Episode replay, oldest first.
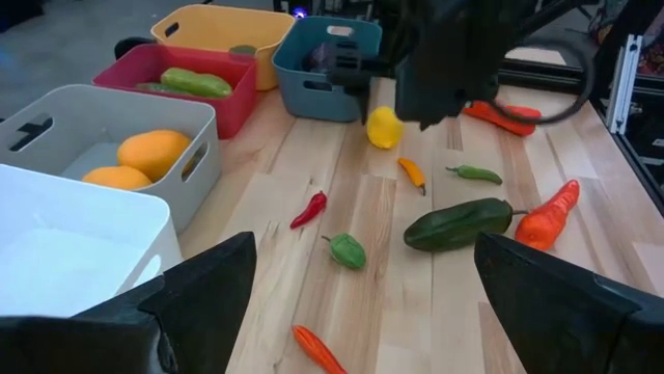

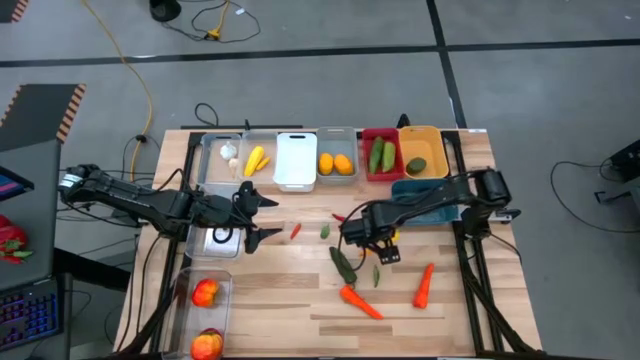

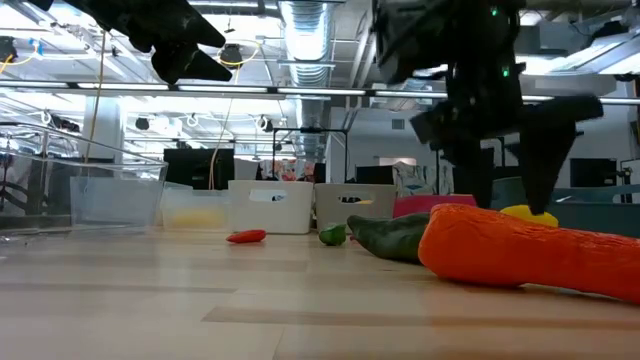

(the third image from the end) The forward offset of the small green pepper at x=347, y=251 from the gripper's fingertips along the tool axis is 18.6 cm.
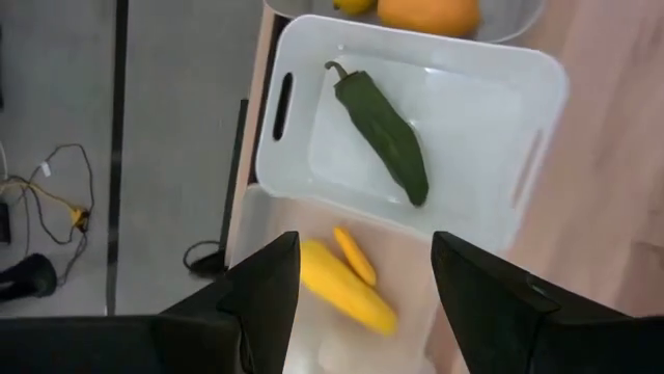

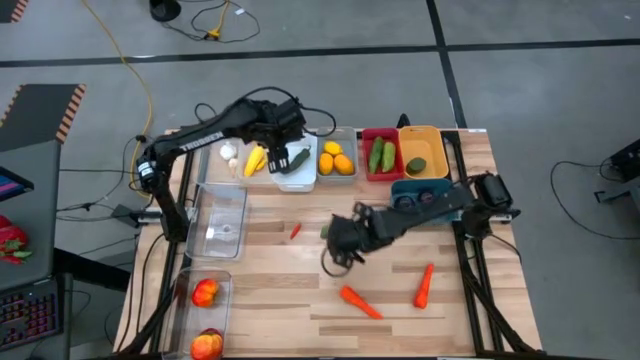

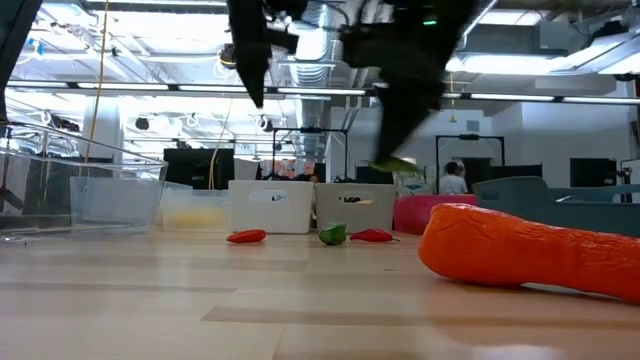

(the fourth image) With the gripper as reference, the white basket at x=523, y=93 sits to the right.
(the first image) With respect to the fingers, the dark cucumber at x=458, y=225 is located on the right.
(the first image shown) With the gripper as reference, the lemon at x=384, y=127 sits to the right.
